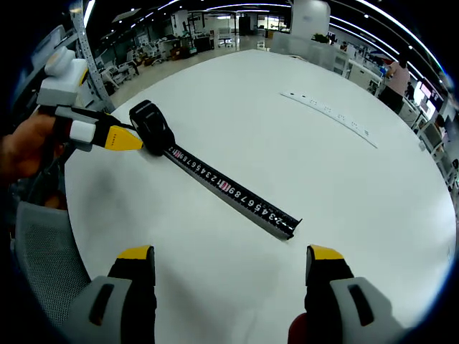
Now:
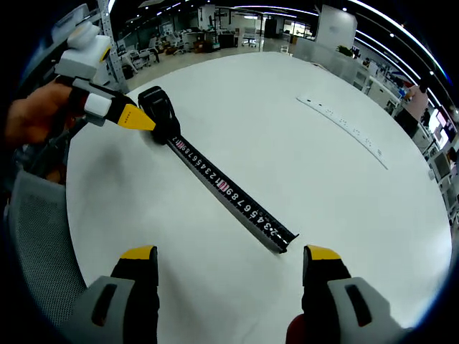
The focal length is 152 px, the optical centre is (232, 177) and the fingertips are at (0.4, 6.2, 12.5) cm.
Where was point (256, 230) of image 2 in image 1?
[262, 221]
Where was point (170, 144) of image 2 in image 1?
[167, 154]
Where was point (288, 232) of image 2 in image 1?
[292, 219]
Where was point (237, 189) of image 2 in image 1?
[238, 187]
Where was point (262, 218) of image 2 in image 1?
[266, 210]
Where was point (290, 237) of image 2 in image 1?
[295, 223]
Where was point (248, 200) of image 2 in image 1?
[250, 195]
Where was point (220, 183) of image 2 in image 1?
[222, 184]
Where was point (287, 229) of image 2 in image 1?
[290, 217]
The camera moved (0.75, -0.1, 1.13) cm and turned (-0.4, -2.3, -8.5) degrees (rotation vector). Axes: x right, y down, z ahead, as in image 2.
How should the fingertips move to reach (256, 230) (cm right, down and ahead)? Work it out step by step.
Same point in image 1: (262, 221)
Lens distortion: small
With the camera's turn undone = (262, 221) rotated by (0.4, 2.3, 8.5) degrees = (261, 225)
Disparity in x = 261 - 256 = 5 px, too small to triangulate
Depth by eye ≈ 16.5 cm
Right of the camera ≈ 2.7 cm
Down from the camera ≈ 6.1 cm
Offset = (right, down, depth) - fingertips = (2.7, 6.1, 16.5) - (0.4, 6.2, 12.5) = (2.3, -0.1, 4.0) cm
Between the fingers? no
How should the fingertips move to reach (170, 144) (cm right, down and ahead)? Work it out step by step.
Same point in image 1: (167, 154)
Lens distortion: small
With the camera's turn undone = (167, 154) rotated by (0.4, 2.3, 8.5) degrees = (178, 145)
Disparity in x = 178 - 170 = 8 px, too small to triangulate
Depth by eye ≈ 22.6 cm
Right of the camera ≈ -10.0 cm
Down from the camera ≈ -5.3 cm
Offset = (right, down, depth) - fingertips = (-10.0, -5.3, 22.6) - (0.4, 6.2, 12.5) = (-10.4, -11.5, 10.1) cm
Between the fingers? no
